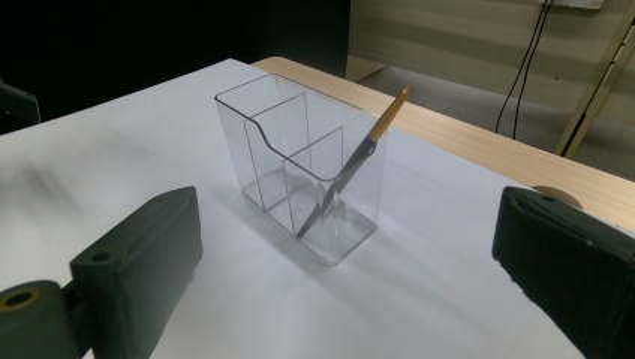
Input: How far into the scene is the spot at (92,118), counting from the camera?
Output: The depth is 17.8 in.
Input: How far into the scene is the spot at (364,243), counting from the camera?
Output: The depth is 10.2 in.
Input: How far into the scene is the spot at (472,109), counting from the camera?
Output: The depth is 66.1 in.
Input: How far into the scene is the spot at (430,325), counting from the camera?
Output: The depth is 8.1 in.
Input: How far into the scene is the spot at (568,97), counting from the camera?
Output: The depth is 46.2 in.
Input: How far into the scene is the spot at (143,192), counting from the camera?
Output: The depth is 12.8 in.
